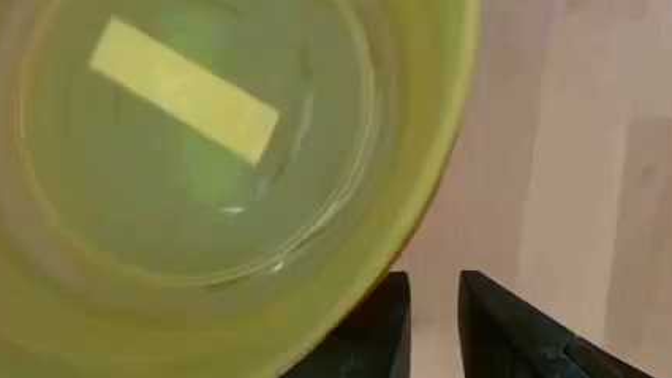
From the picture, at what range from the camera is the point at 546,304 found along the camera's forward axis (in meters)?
0.25

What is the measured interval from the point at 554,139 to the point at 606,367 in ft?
0.73

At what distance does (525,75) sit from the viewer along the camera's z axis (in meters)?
0.27

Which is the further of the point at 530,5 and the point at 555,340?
the point at 530,5

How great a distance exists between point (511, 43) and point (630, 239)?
0.12 m

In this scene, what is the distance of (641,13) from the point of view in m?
0.26

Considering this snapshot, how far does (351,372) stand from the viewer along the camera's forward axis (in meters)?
0.06

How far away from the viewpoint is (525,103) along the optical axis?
26.7cm

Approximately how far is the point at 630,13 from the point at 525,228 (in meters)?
0.13

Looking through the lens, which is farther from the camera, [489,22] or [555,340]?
[489,22]

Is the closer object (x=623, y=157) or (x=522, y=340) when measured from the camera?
(x=522, y=340)

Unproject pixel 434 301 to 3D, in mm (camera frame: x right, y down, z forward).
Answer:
(51, 58, 260)

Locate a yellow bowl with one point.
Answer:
(184,128)

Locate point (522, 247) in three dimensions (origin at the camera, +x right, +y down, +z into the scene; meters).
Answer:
(0.097, 0.030, 0.256)

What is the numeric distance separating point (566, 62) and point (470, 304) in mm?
221

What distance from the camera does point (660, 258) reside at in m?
0.24

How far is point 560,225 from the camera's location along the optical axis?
254mm

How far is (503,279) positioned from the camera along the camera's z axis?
0.838 ft
